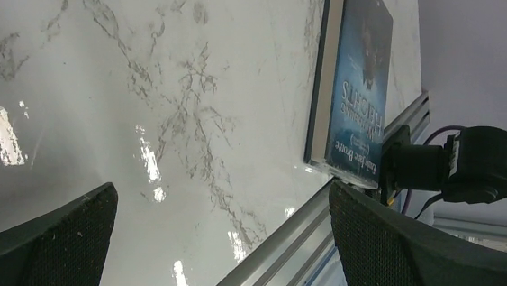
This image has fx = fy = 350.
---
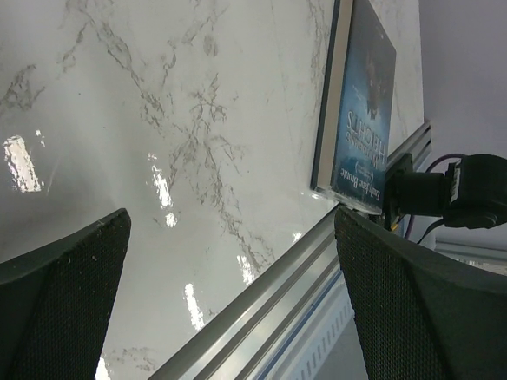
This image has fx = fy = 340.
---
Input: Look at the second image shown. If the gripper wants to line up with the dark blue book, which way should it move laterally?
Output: right
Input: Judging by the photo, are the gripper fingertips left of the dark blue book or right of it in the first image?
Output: left
